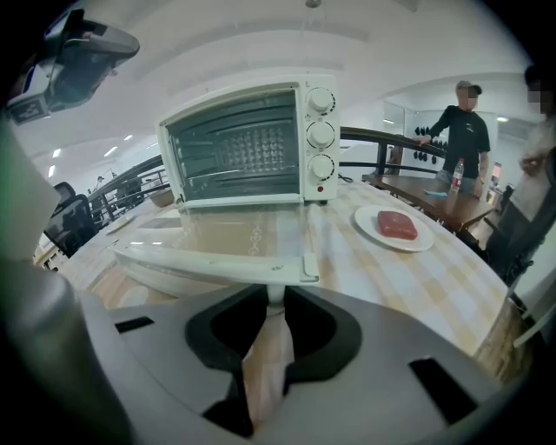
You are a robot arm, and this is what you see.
The spot at pixel column 177, row 149 or the spot at pixel column 162, row 172, farther from camera?
spot at pixel column 162, row 172
The oven at column 320, row 136 or the spot at pixel column 354, row 208, which one's closer?
oven at column 320, row 136
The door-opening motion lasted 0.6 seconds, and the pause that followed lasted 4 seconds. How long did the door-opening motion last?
The door-opening motion lasted 0.6 seconds.
How far is the oven at column 320, row 136 away from the spot at pixel column 186, row 145 (millimeters)? A rough figure will do.
352
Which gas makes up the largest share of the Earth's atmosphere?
Nitrogen makes up the largest share of the Earth's atmosphere.
Distance of the spot at pixel column 172, row 145 from the lens (millimeters)? A rough figure will do.
257
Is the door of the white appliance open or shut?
The door is open and folded down towards the camera.
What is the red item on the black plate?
The plate is white rather than black, and the red item on it resembles a piece of raw meat.
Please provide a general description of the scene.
A white countertop oven stands on a table covered with a checkered cloth, with a plate holding a red item beside it. A gripper is visible in the foreground, and people are standing near a wooden table on the right side of a bright indoor space.
